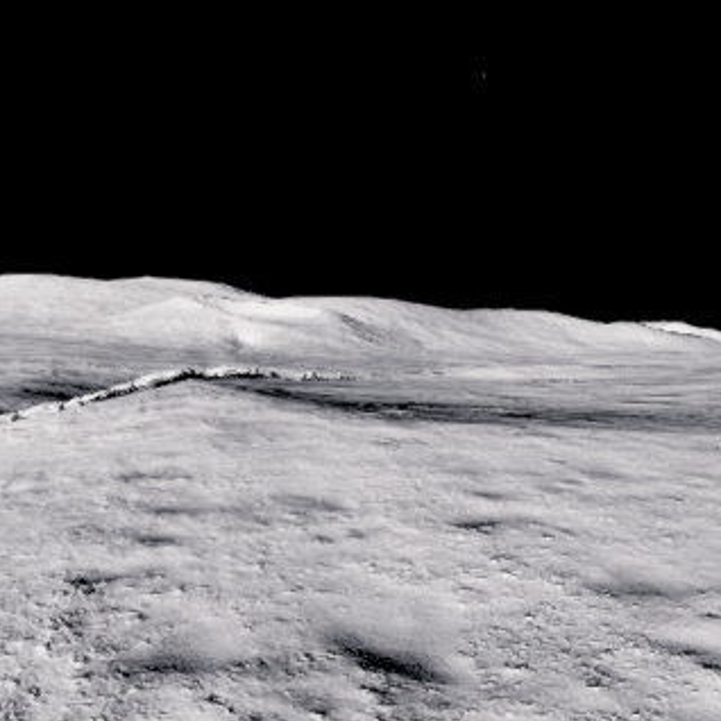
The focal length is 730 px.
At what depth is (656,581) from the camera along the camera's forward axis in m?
6.95

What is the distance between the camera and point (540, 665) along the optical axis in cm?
564

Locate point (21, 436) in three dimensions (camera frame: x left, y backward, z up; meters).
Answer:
(7.59, -17.03, -1.66)

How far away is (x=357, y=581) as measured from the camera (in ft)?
24.1

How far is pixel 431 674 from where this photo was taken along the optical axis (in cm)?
557

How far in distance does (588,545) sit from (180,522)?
192 inches

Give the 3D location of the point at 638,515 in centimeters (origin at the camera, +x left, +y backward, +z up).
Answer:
(-336, -877, -185)

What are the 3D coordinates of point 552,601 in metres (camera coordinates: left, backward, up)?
(-1.73, -6.63, -2.14)

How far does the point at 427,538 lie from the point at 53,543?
4.45 metres

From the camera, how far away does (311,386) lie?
1005 inches

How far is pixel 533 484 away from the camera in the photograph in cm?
1012

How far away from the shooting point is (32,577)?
8015 millimetres

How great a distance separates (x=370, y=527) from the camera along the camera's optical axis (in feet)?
28.8

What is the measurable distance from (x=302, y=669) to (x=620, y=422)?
10602 mm

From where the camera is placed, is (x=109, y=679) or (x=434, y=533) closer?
(x=109, y=679)

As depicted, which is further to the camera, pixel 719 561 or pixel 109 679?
pixel 719 561

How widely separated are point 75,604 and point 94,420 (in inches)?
417

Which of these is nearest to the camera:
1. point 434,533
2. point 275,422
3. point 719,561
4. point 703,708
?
point 703,708

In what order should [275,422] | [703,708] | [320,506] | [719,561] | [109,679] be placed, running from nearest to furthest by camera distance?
[703,708] → [109,679] → [719,561] → [320,506] → [275,422]

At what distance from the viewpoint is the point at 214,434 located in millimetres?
13905

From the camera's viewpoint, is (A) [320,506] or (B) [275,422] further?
(B) [275,422]

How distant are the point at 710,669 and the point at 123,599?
5.09 meters

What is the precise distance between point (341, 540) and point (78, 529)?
11.4ft
